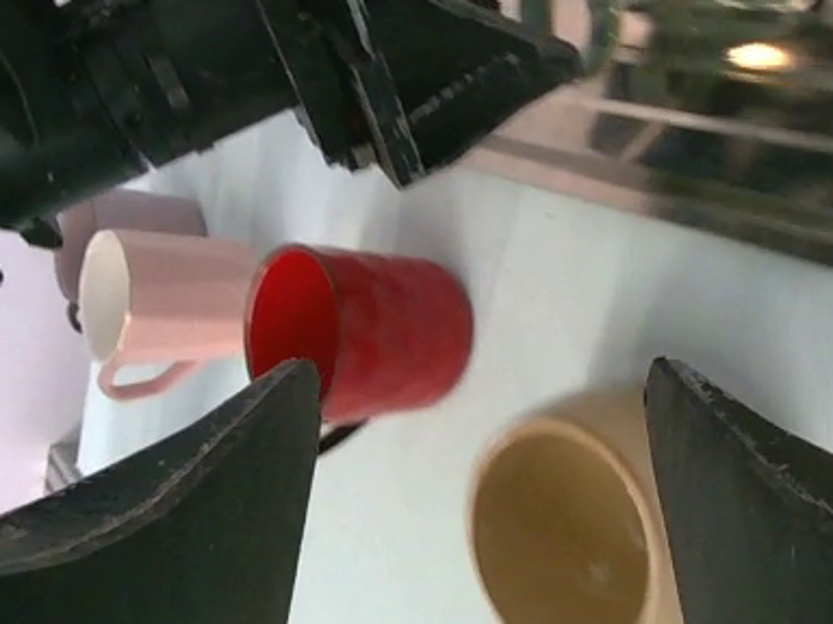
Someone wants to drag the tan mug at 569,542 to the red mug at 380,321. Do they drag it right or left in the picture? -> Left
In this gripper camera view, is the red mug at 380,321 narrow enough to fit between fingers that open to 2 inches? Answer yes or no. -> No
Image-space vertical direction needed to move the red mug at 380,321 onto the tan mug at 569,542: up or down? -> Down
